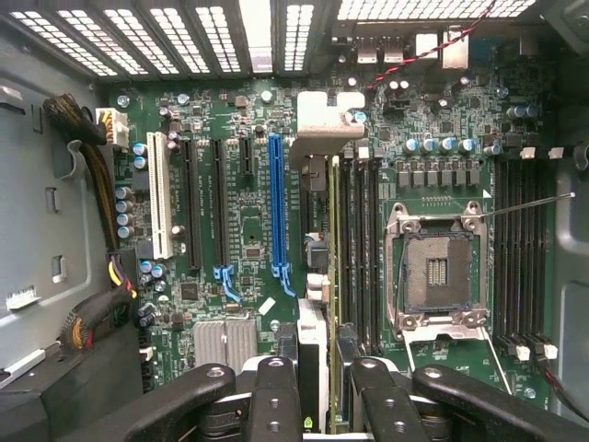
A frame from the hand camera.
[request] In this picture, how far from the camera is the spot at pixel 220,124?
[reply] 256 mm, roughly.
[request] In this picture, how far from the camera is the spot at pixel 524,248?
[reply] 267 mm, roughly.
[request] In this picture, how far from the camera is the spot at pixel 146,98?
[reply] 253 mm, roughly.
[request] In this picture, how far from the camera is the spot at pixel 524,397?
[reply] 280 mm, roughly.
